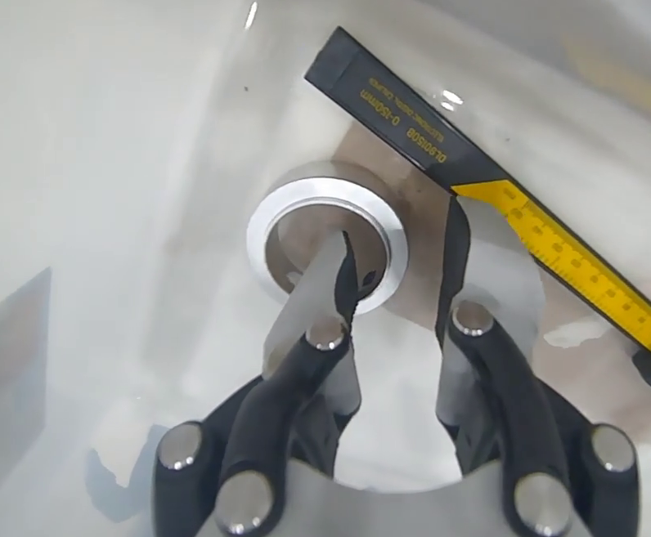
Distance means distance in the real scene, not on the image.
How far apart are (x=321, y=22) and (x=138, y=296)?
111mm

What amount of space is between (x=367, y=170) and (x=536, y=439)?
8.3 cm

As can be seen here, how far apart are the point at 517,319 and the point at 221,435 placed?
0.065 meters

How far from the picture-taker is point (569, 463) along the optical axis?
63mm

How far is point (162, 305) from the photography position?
153 millimetres

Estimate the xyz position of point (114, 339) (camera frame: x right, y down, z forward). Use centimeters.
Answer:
(-7.8, 2.6, 16.4)

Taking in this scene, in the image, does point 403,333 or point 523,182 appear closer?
point 523,182

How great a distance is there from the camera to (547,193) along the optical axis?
0.113m

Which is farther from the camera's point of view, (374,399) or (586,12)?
(374,399)

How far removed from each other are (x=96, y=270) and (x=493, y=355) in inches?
5.25

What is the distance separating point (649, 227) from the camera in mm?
115

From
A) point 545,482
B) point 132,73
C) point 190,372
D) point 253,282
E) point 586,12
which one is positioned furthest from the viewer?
point 190,372

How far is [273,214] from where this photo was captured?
120mm

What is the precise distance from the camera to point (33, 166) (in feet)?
0.424

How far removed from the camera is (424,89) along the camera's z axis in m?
0.102

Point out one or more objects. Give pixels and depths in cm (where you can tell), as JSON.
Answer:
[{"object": "bright metal ring", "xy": [323, 175]}, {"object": "clear plastic bin", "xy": [85, 67]}, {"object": "black-and-yellow caliper", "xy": [561, 248], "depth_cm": 11.5}]

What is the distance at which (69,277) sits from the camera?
15.0cm

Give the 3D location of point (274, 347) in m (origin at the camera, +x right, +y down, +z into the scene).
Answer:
(-0.011, 0.017, 0.089)
